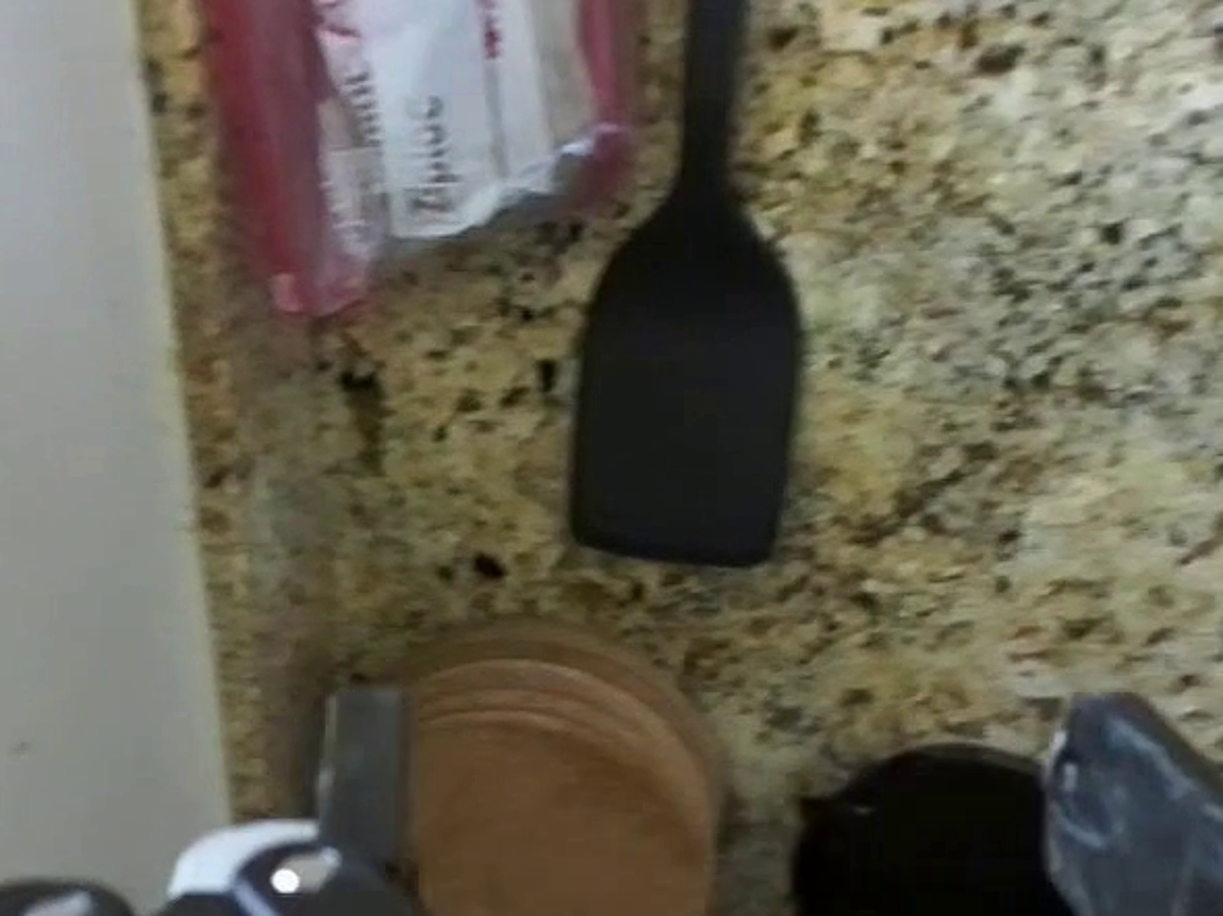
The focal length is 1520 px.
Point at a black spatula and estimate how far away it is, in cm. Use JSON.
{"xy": [695, 318], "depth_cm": 66.7}
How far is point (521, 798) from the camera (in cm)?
72.6
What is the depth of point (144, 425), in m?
0.621
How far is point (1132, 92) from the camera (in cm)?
57.5
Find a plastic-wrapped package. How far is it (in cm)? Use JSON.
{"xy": [419, 17], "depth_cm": 56.7}
